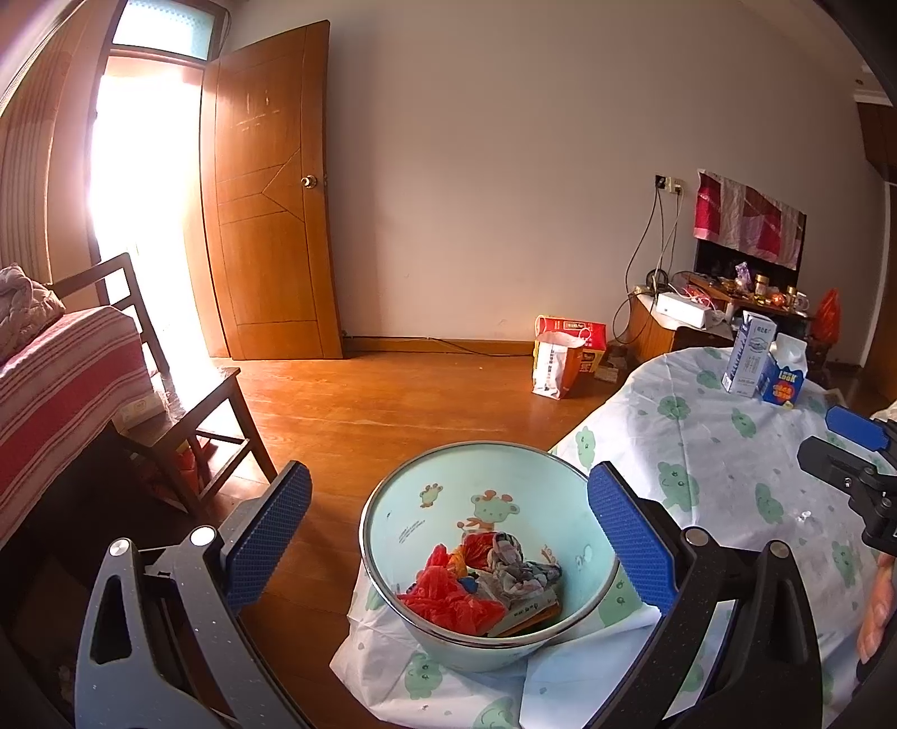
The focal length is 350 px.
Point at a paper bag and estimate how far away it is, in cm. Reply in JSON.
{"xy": [559, 353], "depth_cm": 141.8}
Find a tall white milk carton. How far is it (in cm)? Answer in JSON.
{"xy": [743, 365], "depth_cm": 39.4}
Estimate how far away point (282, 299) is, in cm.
169.2
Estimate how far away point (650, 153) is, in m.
1.301
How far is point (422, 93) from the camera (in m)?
1.284
